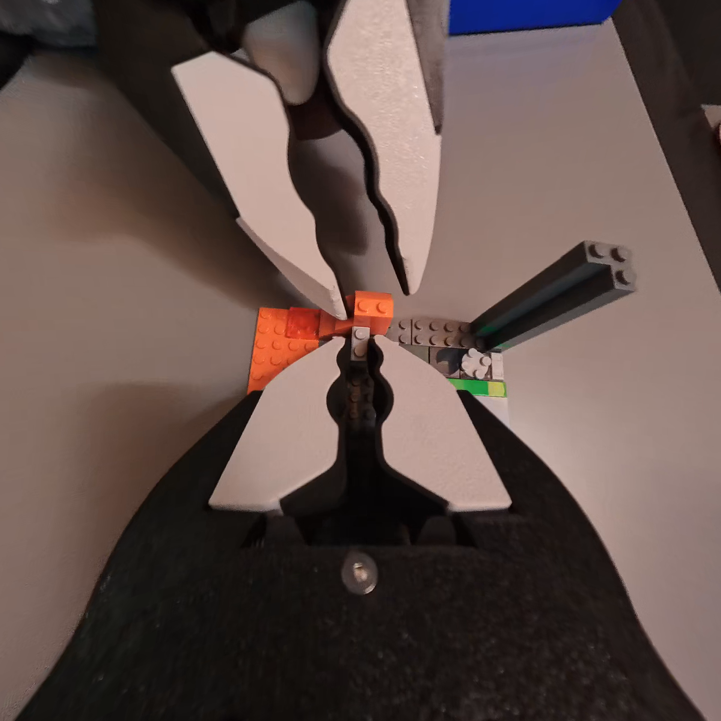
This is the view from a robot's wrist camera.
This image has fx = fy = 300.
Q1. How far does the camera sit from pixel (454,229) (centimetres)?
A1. about 18.4cm

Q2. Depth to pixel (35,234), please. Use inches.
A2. about 6.3in

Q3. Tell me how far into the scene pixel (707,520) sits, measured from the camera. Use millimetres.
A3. about 152mm

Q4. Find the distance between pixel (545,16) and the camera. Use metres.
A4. about 0.229m

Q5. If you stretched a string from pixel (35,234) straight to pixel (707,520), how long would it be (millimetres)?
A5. about 377mm

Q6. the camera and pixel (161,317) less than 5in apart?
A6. no

